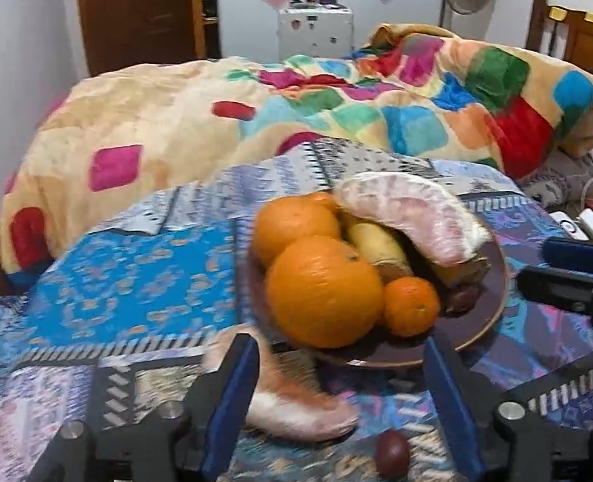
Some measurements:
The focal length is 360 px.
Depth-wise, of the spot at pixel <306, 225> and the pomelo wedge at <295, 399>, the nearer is the pomelo wedge at <295, 399>.
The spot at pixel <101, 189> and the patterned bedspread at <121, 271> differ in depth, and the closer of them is the patterned bedspread at <121, 271>.
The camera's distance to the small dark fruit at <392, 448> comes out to 15.0 cm.
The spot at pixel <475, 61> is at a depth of 65.0 cm.
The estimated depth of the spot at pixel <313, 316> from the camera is 17.7 cm.
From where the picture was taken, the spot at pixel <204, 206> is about 46.6 cm away.
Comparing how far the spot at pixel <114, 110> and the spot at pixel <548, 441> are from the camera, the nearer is the spot at pixel <548, 441>.
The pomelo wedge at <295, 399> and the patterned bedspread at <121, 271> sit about 19.5 cm from each other.
